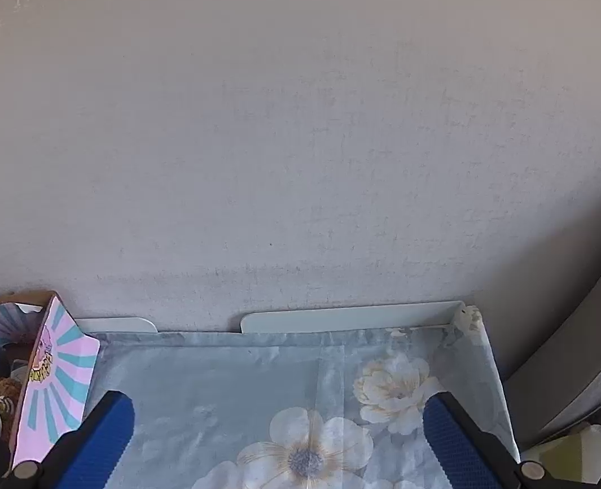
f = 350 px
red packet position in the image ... Can't see any red packet.
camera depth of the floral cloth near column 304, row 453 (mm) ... 319
